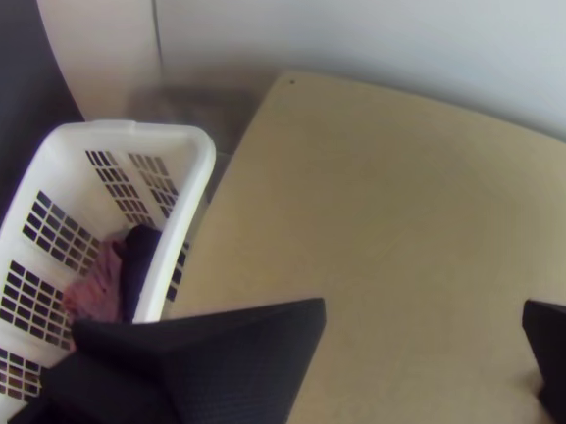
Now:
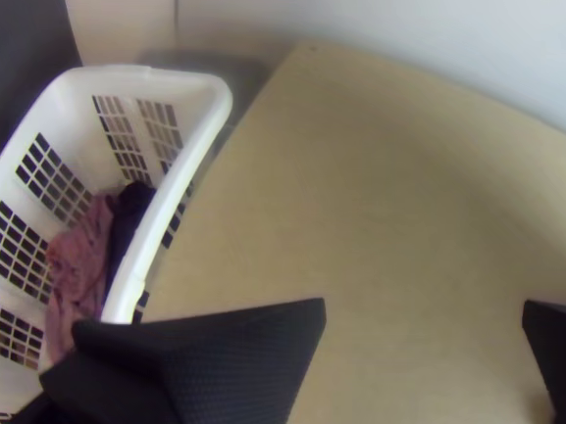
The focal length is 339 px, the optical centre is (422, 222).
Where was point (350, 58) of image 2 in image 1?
[331, 88]
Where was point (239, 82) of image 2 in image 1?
[229, 116]
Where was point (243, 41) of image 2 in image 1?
[228, 74]
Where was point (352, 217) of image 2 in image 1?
[342, 261]
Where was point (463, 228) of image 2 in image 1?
[454, 259]
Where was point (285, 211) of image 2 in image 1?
[278, 260]
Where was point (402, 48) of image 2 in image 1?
[386, 67]
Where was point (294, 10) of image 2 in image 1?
[274, 39]
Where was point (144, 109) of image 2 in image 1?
[136, 161]
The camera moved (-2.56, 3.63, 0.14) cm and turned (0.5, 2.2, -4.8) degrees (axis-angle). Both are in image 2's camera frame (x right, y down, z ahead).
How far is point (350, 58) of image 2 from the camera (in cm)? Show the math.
Same point in image 1: (331, 88)
Lens distortion: too large to triangulate
Estimated depth ≈ 41.7 cm
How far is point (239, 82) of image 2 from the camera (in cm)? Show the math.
Same point in image 1: (229, 116)
Lens distortion: too large to triangulate
Estimated depth ≈ 62.3 cm
